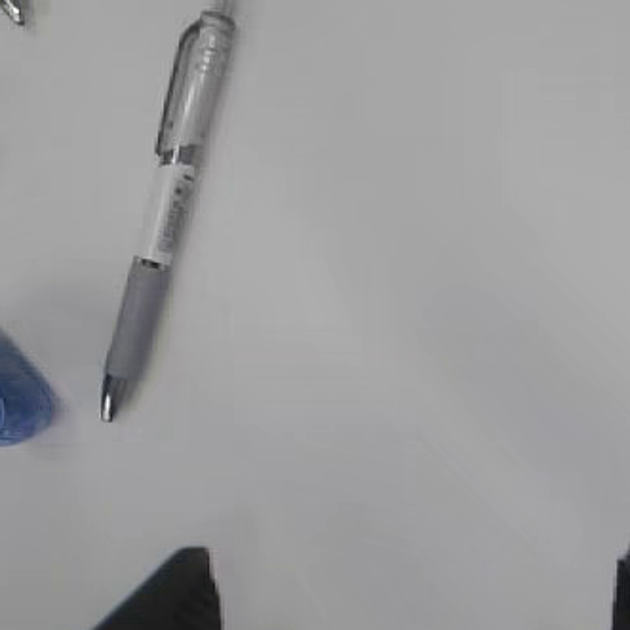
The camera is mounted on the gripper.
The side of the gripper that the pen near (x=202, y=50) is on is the left.
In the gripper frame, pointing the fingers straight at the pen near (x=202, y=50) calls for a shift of 6.4 cm to the left and 4.3 cm up.
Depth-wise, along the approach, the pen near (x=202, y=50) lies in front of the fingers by 22.6 cm.
